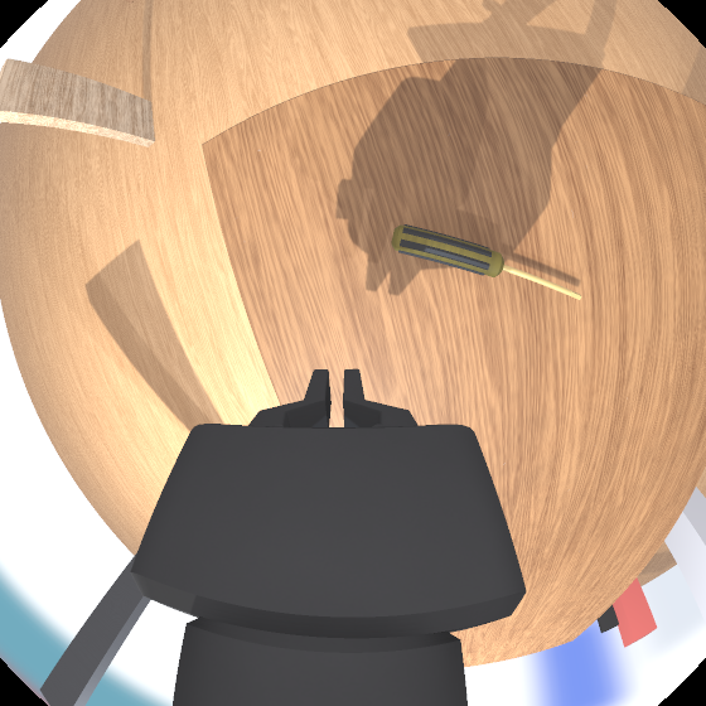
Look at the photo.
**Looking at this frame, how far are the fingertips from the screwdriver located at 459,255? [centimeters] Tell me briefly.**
approx 10.1 centimetres

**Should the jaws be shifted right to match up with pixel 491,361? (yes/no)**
yes

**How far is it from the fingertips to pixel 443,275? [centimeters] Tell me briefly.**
9.6 centimetres.

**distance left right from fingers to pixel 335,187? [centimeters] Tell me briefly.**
Close to 0.3 centimetres left.

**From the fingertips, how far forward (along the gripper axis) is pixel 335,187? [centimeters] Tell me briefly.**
7.9 centimetres along the approach axis.

